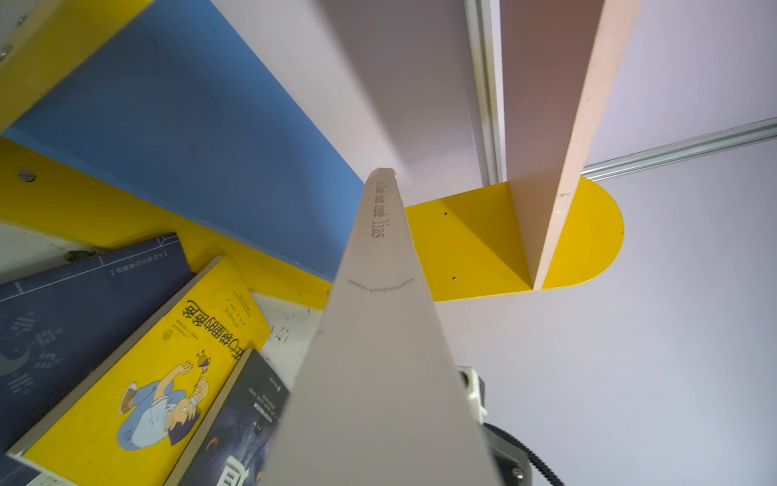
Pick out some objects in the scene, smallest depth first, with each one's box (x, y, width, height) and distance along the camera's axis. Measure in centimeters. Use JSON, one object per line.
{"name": "yellow and blue shelf", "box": [0, 0, 623, 309], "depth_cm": 17.8}
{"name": "yellow book", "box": [7, 257, 263, 229], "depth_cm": 24.3}
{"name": "dark blue book", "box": [164, 350, 125, 136], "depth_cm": 32.8}

